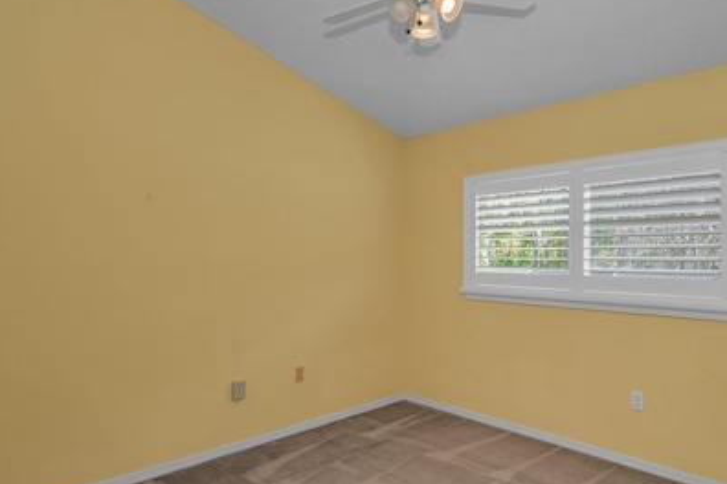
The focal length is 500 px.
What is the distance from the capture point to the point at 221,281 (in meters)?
3.50

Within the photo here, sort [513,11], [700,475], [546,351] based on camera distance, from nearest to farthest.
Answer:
[513,11] < [700,475] < [546,351]

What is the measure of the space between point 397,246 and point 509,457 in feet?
6.98

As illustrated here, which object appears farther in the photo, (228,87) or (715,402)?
(228,87)

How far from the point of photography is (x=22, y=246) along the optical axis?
2.76 metres

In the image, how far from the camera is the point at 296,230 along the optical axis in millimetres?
3931

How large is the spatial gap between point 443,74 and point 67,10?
227 centimetres

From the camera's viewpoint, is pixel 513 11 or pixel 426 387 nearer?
pixel 513 11

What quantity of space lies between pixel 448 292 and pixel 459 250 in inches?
15.3

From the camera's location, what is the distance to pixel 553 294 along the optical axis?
3532 mm

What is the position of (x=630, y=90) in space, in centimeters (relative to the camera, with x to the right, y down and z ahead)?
(173, -97, 319)

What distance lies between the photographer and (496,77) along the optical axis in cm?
343

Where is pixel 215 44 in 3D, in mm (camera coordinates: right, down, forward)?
(-980, -1319, 3537)

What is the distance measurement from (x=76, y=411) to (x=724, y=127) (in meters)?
4.04

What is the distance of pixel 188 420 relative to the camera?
329 centimetres

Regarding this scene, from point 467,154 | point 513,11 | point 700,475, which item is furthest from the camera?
point 467,154

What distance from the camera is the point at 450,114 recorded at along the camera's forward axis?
13.4 feet

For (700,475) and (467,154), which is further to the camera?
(467,154)

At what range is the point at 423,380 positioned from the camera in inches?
178

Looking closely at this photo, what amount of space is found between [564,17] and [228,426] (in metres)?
3.31

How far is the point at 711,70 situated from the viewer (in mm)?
2842

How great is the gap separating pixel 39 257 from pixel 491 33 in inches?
111

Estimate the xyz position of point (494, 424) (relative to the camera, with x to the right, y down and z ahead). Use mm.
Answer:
(1072, 1482, 3875)
